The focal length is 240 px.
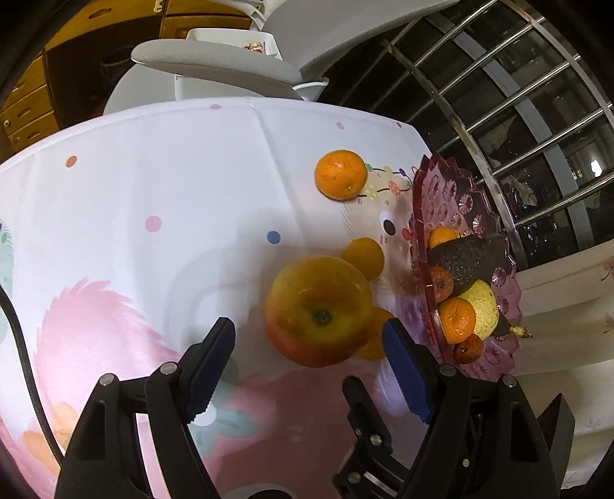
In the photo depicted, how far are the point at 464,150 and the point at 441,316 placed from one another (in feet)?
1.444

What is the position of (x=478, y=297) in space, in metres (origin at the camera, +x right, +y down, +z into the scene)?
(0.177, 0.038, 0.194)

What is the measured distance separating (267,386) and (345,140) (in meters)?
0.261

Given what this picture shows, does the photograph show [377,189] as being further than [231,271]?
Yes

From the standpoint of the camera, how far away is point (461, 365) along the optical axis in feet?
0.606

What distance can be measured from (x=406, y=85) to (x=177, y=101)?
58.0 centimetres

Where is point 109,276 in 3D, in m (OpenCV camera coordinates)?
(-0.129, 0.010, 0.115)

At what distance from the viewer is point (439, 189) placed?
237 millimetres

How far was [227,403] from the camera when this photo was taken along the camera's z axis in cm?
12.8

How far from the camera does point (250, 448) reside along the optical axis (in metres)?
0.123

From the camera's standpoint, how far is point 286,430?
138 millimetres

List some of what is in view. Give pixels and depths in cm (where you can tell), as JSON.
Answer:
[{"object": "metal railing", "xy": [518, 115]}, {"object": "flowered tablecloth", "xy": [154, 184], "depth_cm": 14.4}, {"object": "pink glass bowl", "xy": [420, 215]}, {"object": "grey office chair", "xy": [215, 65]}, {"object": "mandarin", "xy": [340, 175], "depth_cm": 18.0}, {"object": "large red-yellow apple", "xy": [319, 311], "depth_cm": 12.0}]

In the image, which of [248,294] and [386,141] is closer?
[248,294]

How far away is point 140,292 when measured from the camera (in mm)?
124

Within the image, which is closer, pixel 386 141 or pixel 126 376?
pixel 126 376

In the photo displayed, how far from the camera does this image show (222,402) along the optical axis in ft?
0.415

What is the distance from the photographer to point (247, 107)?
202 millimetres
